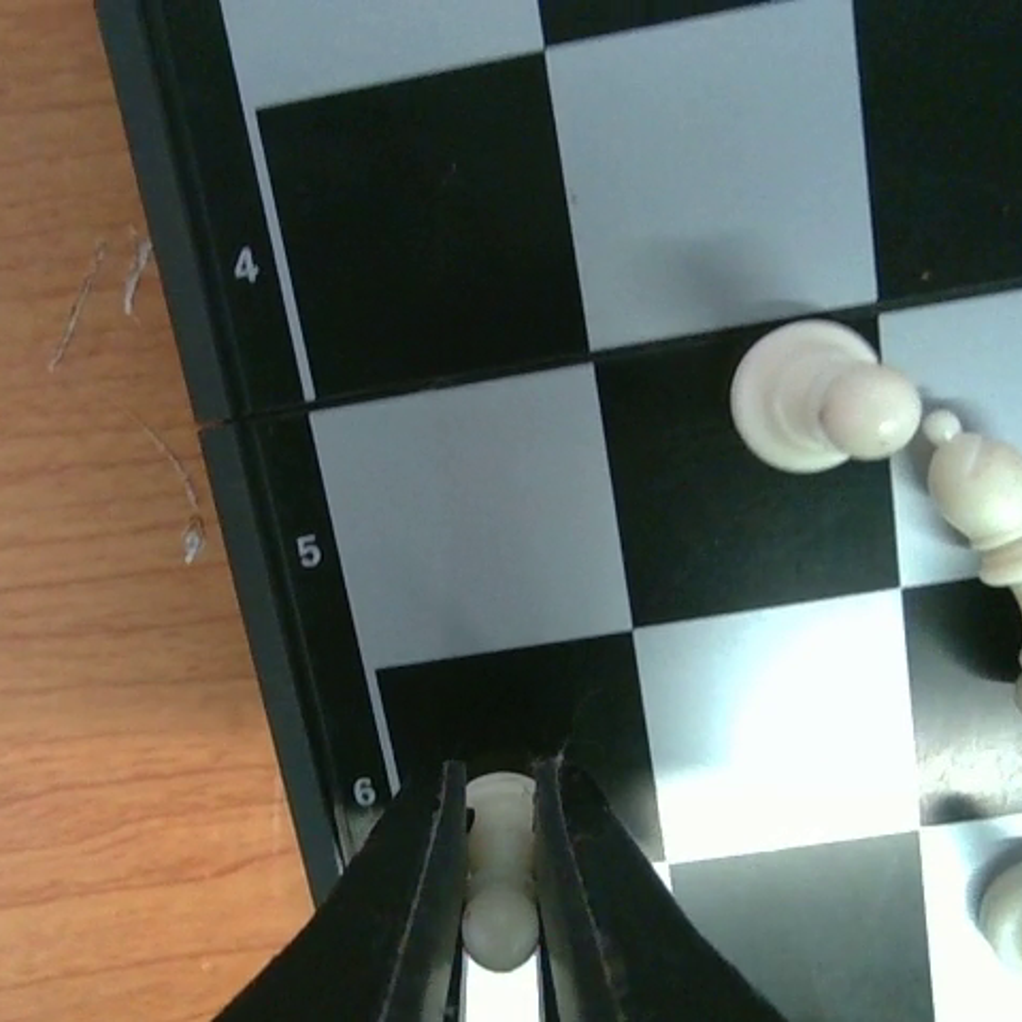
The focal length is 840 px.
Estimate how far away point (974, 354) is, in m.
0.091
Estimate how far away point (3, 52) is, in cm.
10.4
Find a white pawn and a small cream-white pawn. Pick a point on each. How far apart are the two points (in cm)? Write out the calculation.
White pawn: at (818, 405), depth ≈ 8.0 cm
Small cream-white pawn: at (501, 895), depth ≈ 8.8 cm
Difference across the image ≈ 5.9 cm
Depth difference = 8.8 - 8.0 = 0.8 cm
Total distance = √(difference across the image² + depth difference²) = √(5.9² + 0.8²) = 6.0 cm
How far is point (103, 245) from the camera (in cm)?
10.8
